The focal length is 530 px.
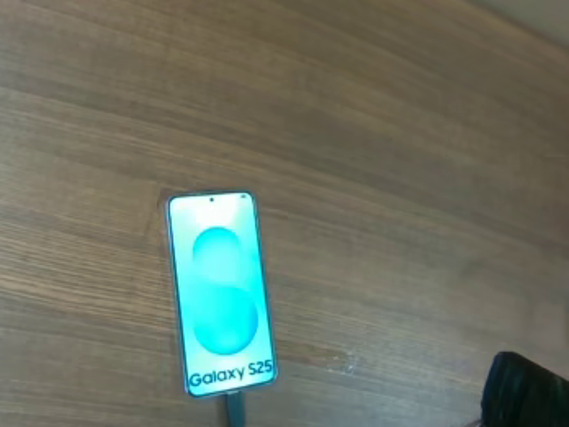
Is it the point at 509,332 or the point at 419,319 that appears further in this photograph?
the point at 509,332

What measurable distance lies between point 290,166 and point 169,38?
5.56 inches

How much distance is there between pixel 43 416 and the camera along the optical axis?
33.7 cm

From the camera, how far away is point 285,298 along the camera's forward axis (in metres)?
0.42

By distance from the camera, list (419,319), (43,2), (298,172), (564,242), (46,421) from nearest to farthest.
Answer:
1. (46,421)
2. (43,2)
3. (298,172)
4. (419,319)
5. (564,242)

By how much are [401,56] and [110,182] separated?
29.9cm

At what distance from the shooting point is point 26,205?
0.35 m

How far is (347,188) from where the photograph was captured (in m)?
0.46

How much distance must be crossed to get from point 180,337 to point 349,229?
167mm

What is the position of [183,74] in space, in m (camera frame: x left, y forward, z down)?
(0.080, 0.410, -0.110)

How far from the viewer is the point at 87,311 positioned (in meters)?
0.36

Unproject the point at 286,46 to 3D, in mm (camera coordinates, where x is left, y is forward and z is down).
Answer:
(-1, 454, -144)

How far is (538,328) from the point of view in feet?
1.74

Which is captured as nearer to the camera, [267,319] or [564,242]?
[267,319]

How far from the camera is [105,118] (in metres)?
0.38

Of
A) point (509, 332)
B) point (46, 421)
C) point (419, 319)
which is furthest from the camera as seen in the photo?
point (509, 332)

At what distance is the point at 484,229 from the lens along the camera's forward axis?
1.706 feet

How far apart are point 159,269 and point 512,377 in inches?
12.48

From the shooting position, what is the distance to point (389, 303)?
1.520ft

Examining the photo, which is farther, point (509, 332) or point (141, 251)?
point (509, 332)

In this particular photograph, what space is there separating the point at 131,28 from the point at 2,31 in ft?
0.31

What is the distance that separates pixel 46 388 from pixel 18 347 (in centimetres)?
3.3

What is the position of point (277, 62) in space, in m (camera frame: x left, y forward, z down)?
(0.007, 0.448, -0.128)
